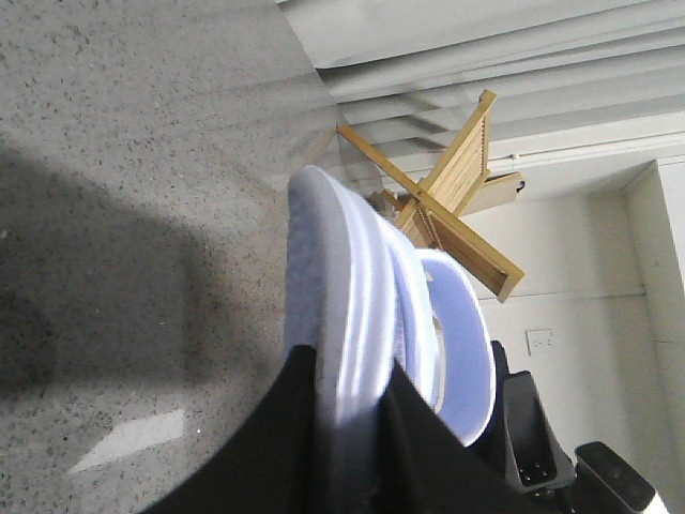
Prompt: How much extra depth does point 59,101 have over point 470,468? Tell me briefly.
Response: It's 19.8 cm deeper.

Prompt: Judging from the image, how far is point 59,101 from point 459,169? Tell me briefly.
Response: About 79.7 cm, straight-line.

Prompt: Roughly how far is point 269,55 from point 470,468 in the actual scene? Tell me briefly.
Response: The distance is about 58.5 cm.

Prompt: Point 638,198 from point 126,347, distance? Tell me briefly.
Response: Just about 167.2 cm.

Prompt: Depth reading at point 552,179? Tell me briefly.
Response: Approximately 151.5 cm.

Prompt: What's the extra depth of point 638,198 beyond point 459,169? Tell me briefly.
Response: By about 63.5 cm.

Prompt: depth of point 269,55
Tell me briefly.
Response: 59.8 cm, roughly.

